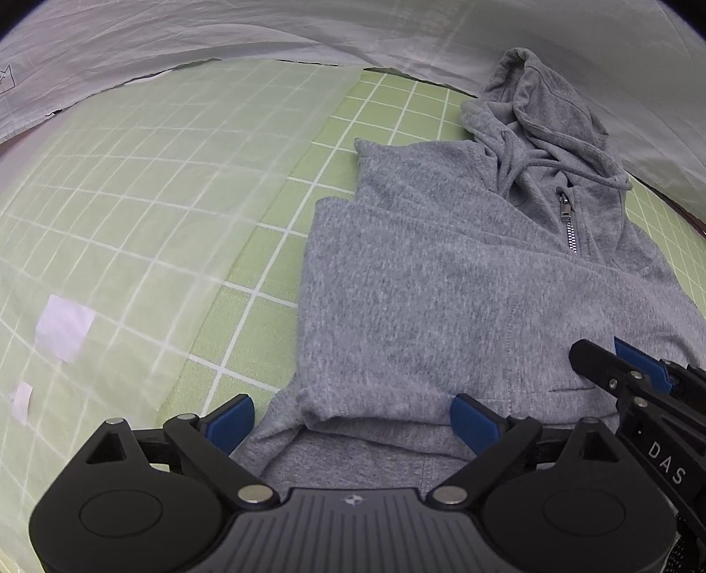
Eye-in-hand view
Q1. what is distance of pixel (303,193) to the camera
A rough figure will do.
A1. ~0.21 meters

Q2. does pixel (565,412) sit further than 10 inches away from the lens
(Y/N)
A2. N

